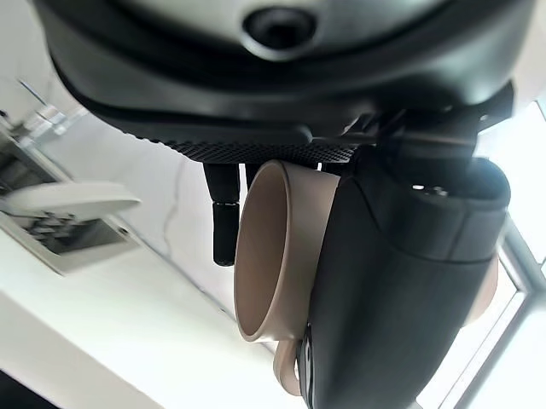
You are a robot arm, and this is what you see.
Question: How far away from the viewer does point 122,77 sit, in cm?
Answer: 4.8

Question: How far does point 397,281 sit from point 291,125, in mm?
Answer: 43

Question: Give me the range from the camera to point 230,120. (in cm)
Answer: 5.6

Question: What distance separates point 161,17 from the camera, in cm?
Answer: 4.1

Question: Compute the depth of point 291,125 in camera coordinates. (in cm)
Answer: 5.7

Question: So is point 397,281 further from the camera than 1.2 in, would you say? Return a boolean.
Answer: true

